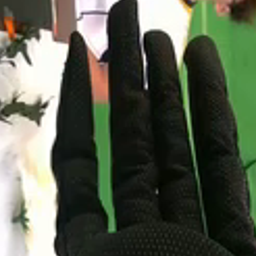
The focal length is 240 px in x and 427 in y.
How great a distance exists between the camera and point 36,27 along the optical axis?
311 millimetres

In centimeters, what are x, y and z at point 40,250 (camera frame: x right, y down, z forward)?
(-10.1, 8.1, 28.9)

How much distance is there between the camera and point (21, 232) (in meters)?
0.255

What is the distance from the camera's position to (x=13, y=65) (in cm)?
25.7

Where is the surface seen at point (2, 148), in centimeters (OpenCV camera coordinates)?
(-11.4, 1.1, 23.2)

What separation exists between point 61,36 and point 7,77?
166mm

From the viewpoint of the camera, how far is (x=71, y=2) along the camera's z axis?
47.1 centimetres

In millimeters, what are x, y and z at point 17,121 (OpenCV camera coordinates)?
(-113, -4, 259)

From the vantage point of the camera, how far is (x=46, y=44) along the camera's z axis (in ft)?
1.121

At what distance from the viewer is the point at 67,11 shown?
0.442 meters

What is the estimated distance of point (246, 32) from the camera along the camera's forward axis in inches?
55.78

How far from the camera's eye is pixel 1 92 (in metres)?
0.234

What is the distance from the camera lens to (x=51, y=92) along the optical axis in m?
0.348
